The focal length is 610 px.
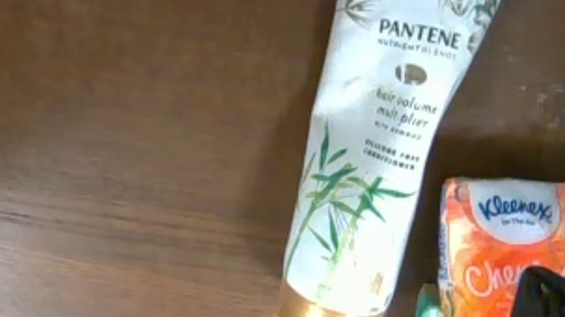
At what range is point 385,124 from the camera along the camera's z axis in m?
0.247

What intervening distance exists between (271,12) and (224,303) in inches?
5.97

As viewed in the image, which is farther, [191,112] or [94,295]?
[94,295]

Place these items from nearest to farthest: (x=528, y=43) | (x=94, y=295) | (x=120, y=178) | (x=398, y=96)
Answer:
(x=398, y=96) → (x=528, y=43) → (x=120, y=178) → (x=94, y=295)

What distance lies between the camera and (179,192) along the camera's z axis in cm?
30.0

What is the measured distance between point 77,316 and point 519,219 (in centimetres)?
22.6

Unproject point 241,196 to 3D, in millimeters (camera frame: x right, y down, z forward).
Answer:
(-21, 18, 300)

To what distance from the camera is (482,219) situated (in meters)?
0.267

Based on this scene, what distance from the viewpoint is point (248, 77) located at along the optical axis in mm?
279

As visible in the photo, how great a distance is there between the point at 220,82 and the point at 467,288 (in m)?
0.140

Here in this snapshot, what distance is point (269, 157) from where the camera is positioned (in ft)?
0.959

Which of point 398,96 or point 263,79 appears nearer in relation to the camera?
point 398,96

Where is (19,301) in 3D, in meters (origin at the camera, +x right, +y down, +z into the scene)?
(-0.144, 0.078, 0.326)

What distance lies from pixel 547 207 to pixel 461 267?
0.141ft

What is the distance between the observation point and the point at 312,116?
27.3 centimetres

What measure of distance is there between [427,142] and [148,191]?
13.7cm

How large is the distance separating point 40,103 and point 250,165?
108 mm

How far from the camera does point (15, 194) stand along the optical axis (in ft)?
0.996

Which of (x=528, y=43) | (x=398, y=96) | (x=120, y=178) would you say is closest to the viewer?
(x=398, y=96)

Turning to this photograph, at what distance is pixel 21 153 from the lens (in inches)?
11.64

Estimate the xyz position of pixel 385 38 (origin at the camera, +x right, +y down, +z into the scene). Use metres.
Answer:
(0.040, -0.048, 0.241)

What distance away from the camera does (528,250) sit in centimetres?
26.7

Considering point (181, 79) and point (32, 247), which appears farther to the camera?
point (32, 247)
